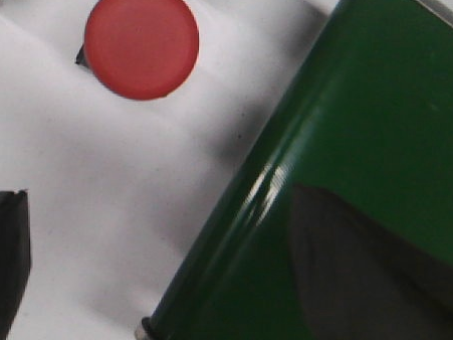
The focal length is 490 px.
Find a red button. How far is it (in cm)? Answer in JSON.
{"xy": [142, 32], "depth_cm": 16.2}
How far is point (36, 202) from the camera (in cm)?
23.0
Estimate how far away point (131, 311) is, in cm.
23.9
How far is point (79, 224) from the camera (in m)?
0.234
